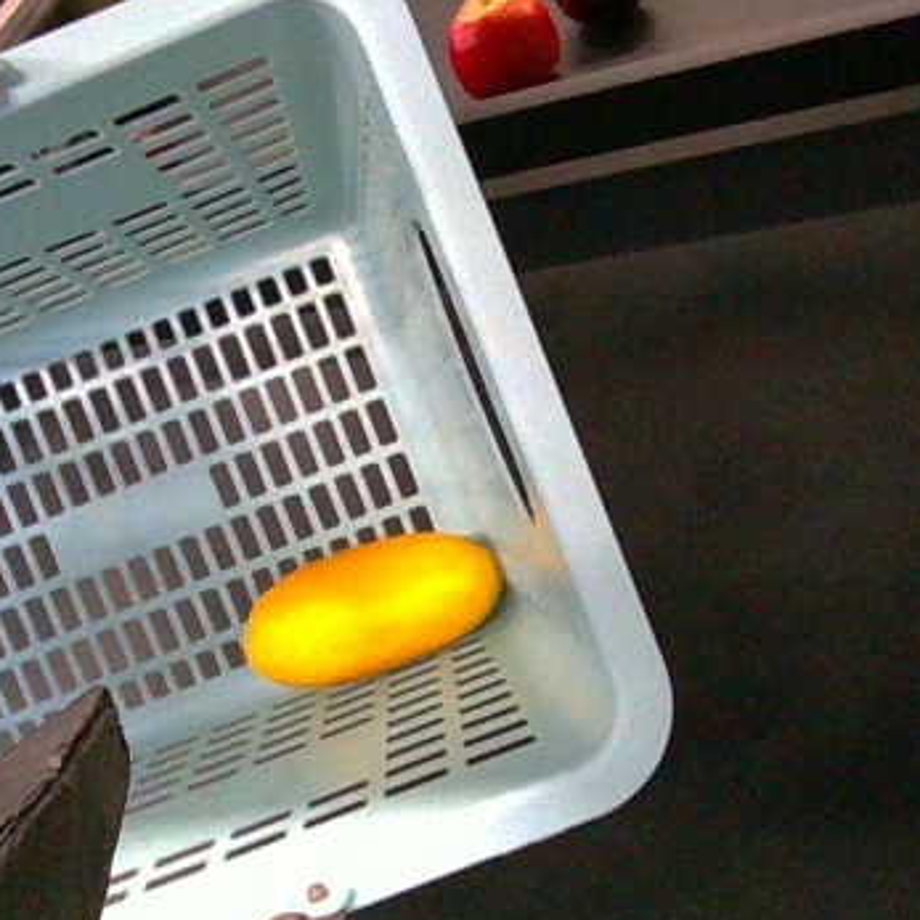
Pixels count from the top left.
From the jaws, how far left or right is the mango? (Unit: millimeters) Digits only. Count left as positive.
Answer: 41
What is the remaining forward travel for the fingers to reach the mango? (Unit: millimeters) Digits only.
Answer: 291
